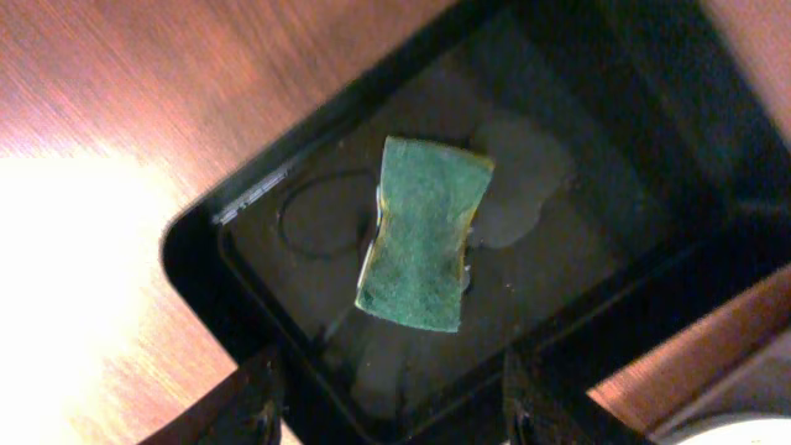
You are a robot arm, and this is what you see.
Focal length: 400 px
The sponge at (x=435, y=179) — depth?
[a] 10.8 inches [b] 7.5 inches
[b]
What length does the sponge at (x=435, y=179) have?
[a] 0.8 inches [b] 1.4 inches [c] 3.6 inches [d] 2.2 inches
[c]
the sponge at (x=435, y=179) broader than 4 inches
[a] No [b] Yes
[a]
